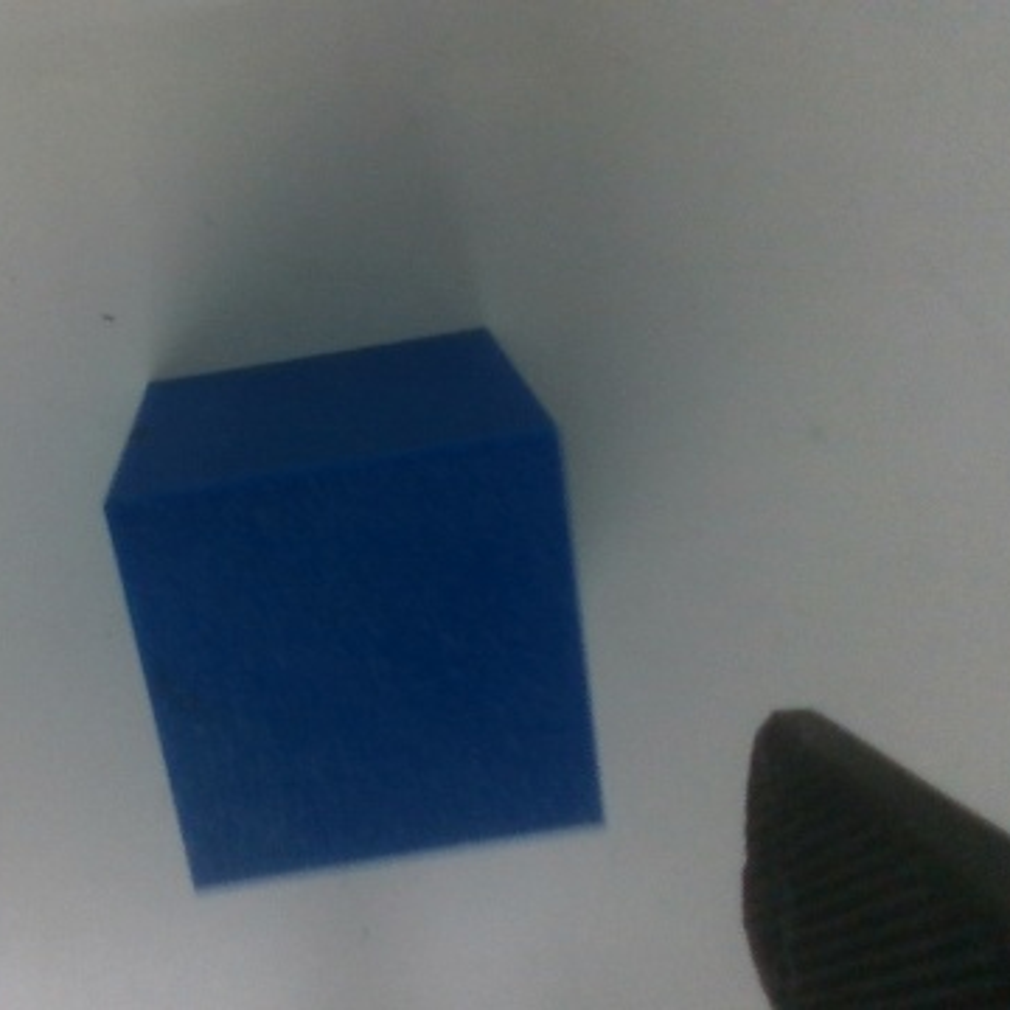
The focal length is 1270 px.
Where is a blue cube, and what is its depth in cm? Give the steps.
Location: (338, 503)
Edge pixels: (139, 640), (571, 570)
Apparent size = sqrt((571 - 139)^2 + (640 - 570)^2) = 438 px
Real size ≈ 4.5 cm
Depth = focal length * real size / apparent size = 1270 * 4.5 / 438 = 13.0 cm
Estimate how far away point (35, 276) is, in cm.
16.7
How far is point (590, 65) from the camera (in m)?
0.16
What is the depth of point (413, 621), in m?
0.13
